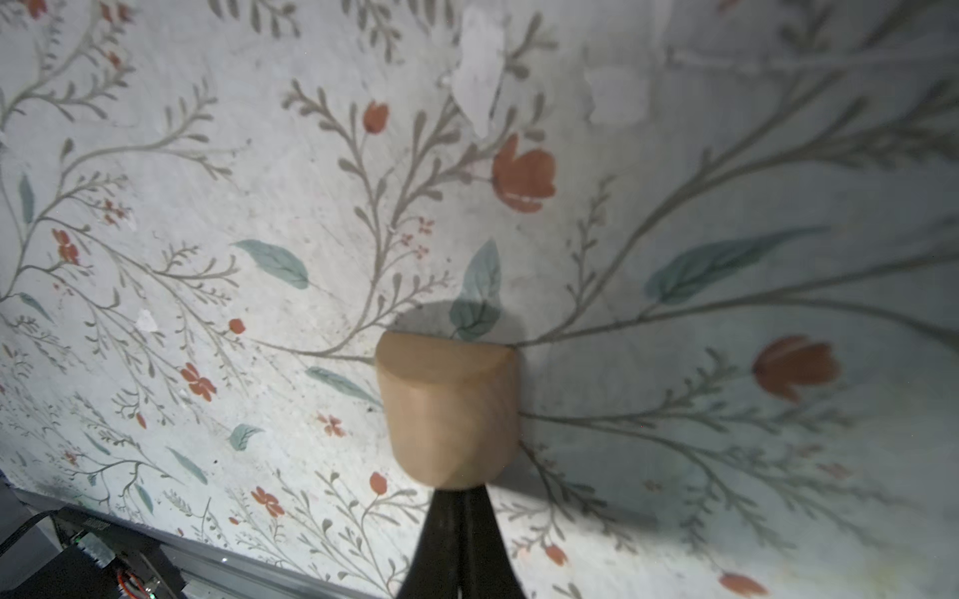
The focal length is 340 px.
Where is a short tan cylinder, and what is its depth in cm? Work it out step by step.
Pixel: (447, 383)
Opposite edges: (447, 339), (447, 488)
Size in pixels = 488 − 339 = 149 px
Physical size ≈ 3.4 cm
Distance from the camera = focal length × physical size / size in pixels = 340 × 3.4 / 149 = 7.8 cm
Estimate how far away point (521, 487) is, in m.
0.09
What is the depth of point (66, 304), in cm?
15.9
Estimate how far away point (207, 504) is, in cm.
19.1
